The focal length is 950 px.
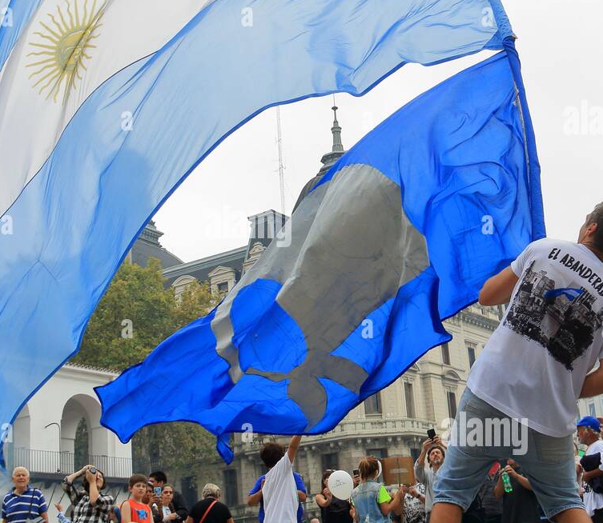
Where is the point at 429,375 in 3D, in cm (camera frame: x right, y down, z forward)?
(853, 762, 6395)

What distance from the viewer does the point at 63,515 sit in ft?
43.9

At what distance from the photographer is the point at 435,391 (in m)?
64.2

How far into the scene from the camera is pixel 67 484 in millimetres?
11540

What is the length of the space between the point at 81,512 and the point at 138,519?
159cm

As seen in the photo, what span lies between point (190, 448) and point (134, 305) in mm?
8377

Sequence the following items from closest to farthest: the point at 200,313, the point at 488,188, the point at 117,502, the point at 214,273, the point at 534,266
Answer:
1. the point at 534,266
2. the point at 488,188
3. the point at 117,502
4. the point at 200,313
5. the point at 214,273

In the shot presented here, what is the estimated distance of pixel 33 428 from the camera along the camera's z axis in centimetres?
3997

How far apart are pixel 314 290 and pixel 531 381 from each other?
1919mm

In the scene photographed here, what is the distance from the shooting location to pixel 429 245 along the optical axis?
6.05m

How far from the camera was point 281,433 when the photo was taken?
239 inches

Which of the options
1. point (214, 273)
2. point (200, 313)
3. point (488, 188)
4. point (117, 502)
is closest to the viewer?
point (488, 188)

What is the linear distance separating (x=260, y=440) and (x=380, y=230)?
158ft

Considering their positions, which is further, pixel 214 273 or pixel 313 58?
pixel 214 273

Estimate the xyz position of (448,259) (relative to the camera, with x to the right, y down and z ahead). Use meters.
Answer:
(0.92, -0.01, 6.03)

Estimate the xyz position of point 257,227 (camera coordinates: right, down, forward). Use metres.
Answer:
(-3.34, -2.57, 71.62)

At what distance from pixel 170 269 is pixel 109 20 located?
70089 millimetres

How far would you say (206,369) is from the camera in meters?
6.45

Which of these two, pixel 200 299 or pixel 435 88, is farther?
pixel 200 299

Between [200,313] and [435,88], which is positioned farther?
[200,313]

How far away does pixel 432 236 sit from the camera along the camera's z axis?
6.06 m

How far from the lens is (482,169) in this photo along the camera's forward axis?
20.0 ft

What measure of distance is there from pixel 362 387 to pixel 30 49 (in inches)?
131
